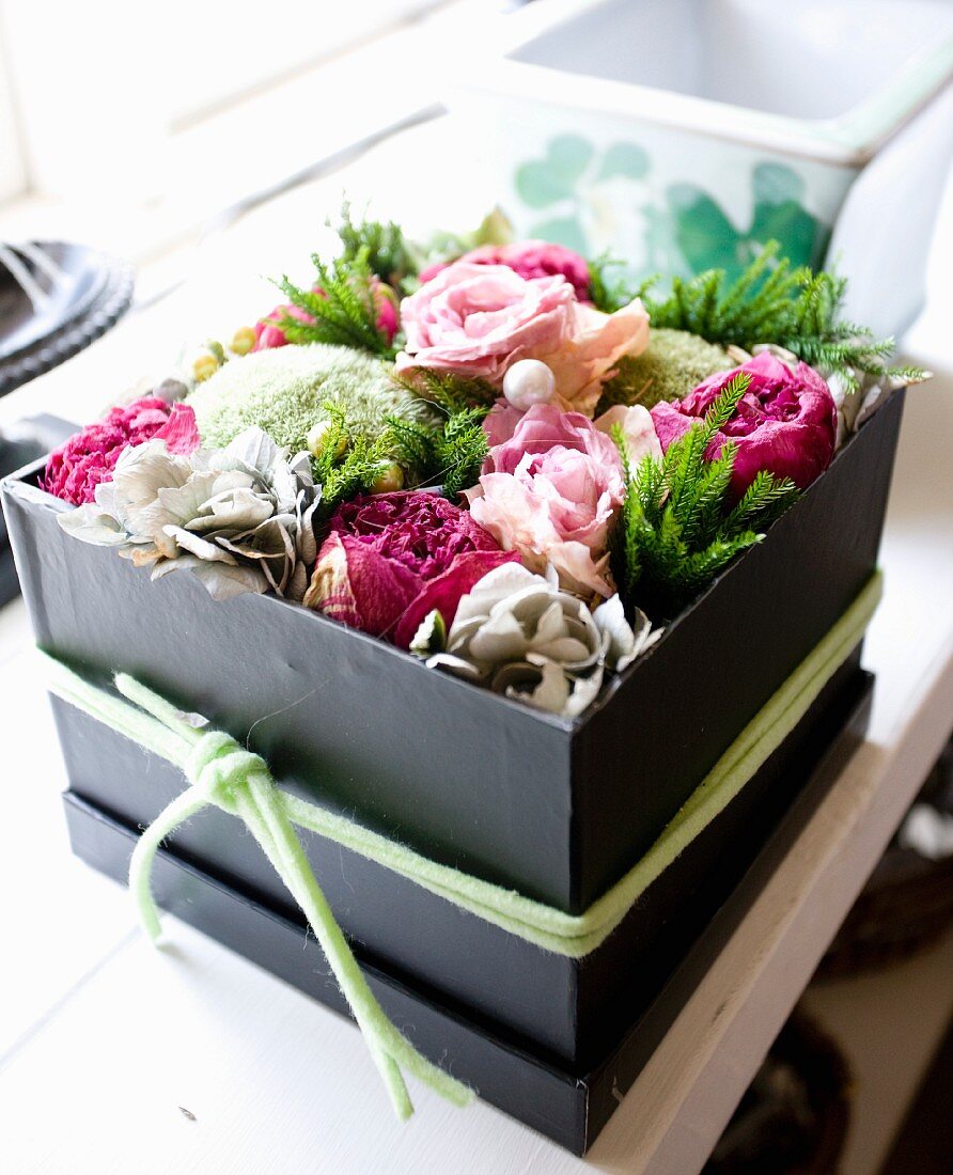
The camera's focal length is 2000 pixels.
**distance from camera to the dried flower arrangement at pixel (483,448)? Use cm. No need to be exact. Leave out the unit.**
42

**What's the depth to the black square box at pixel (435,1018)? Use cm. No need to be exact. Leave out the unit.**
42

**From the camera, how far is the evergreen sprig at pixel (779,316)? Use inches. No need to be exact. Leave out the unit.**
19

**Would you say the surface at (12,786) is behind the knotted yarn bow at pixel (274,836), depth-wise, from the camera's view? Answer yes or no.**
Yes

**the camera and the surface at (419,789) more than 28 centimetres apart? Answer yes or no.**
Yes

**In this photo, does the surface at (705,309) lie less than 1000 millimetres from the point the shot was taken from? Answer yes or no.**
Yes

